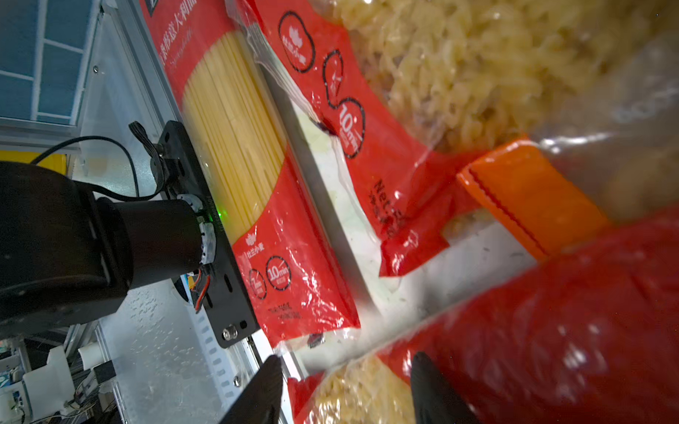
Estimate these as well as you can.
Euclidean distance the spot at (x=351, y=66) to the spot at (x=149, y=373) (cm) ... 48.0
closer one (the spot at (x=459, y=199), the spot at (x=311, y=141)) ... spot at (x=459, y=199)
the spot at (x=149, y=373)/the spot at (x=351, y=66) farther from lens ... spot at (x=149, y=373)
the spot at (x=268, y=85) depth (from camera) (cm) ... 17.3
farther one between the spot at (x=344, y=353) and the spot at (x=637, y=42) ... spot at (x=344, y=353)
